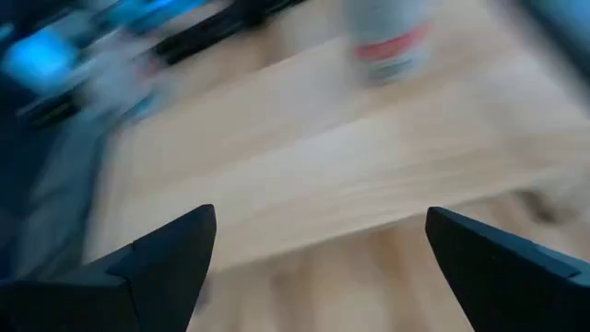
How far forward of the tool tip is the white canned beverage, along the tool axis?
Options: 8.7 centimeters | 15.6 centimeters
15.6 centimeters
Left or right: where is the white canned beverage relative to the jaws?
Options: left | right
right
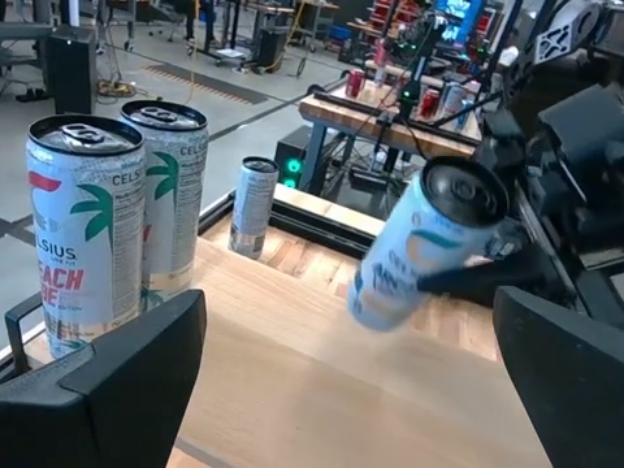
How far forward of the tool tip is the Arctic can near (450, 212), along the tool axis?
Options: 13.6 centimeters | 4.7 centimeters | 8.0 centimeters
13.6 centimeters
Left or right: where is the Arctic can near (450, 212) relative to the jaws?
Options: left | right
right
